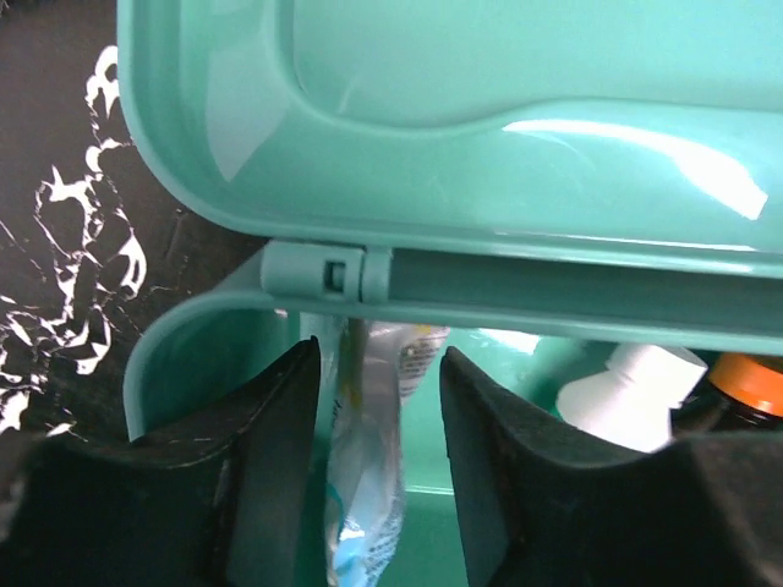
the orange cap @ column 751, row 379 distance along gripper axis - 11mm
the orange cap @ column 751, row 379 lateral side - right
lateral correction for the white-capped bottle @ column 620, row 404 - right 91mm
